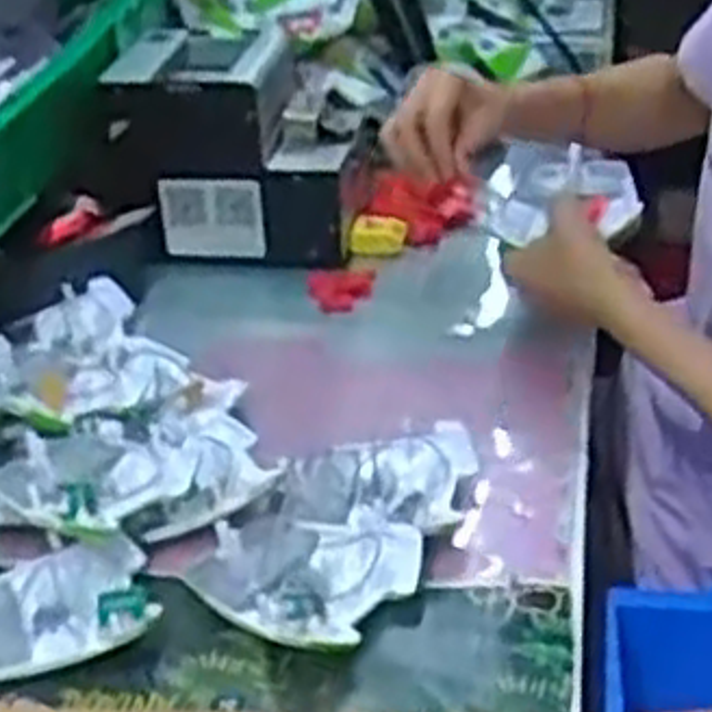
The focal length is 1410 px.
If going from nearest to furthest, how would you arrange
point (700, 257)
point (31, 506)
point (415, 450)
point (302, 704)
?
point (302, 704)
point (31, 506)
point (415, 450)
point (700, 257)

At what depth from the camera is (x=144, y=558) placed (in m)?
0.717

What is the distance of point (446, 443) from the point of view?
2.611ft

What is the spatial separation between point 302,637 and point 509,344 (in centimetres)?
34.5

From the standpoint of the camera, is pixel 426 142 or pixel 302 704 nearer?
pixel 302 704

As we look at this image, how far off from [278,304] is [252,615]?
1.175 ft

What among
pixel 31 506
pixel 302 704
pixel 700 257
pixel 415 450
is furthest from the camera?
pixel 700 257

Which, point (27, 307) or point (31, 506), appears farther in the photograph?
point (27, 307)

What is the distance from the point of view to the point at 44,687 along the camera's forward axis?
25.98 inches

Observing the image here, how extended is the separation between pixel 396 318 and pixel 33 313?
0.253 meters

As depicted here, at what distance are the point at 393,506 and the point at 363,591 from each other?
76 mm

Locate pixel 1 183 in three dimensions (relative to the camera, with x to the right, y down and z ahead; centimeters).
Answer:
(-22.8, -11.1, 89.6)

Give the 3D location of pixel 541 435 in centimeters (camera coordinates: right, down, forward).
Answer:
(11.0, 4.8, 84.5)

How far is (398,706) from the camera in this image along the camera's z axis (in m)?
0.651

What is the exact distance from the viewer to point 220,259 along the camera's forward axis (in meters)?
1.044

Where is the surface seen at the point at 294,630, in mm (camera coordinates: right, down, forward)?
(-30, 133, 675)

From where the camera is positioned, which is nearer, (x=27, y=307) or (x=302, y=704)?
(x=302, y=704)

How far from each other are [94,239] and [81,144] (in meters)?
0.089

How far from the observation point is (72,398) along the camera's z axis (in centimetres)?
83.1

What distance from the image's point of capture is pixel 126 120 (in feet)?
3.266

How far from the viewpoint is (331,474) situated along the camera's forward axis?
0.798 meters

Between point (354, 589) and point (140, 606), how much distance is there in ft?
0.353

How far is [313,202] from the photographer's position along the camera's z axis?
40.07 inches
